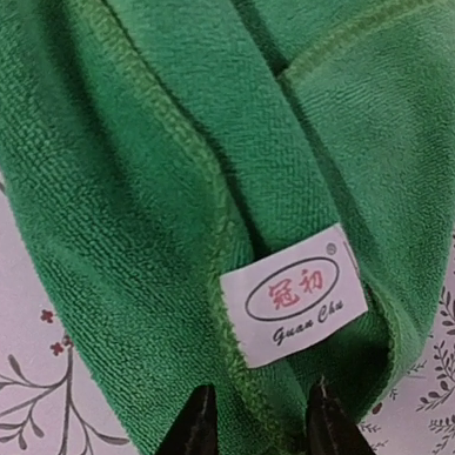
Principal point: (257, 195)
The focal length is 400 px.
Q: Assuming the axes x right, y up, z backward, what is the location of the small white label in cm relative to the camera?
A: (0.9, -2.4, -9.2)
